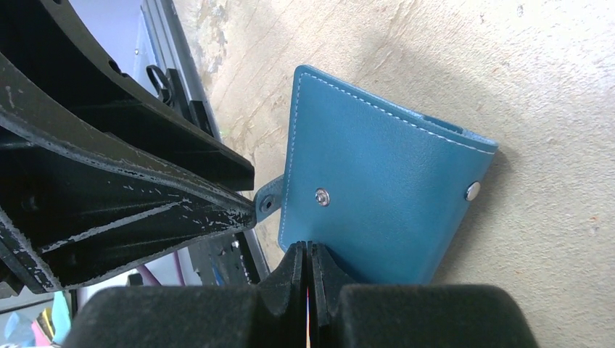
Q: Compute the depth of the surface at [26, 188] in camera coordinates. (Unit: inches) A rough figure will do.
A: From where the picture was taken, the surface at [26, 188] is about 4 in away.
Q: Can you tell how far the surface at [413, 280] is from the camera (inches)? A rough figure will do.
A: The depth of the surface at [413, 280] is 4 in.
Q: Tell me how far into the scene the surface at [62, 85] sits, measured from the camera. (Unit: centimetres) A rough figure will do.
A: In camera coordinates, the surface at [62, 85] has a depth of 12 cm.
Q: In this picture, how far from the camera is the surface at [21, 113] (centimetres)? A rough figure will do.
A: The surface at [21, 113] is at a depth of 8 cm.
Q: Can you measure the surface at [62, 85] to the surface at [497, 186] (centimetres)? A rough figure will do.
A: The distance separating the surface at [62, 85] and the surface at [497, 186] is roughly 17 cm.
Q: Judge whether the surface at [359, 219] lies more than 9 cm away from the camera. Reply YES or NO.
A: YES.
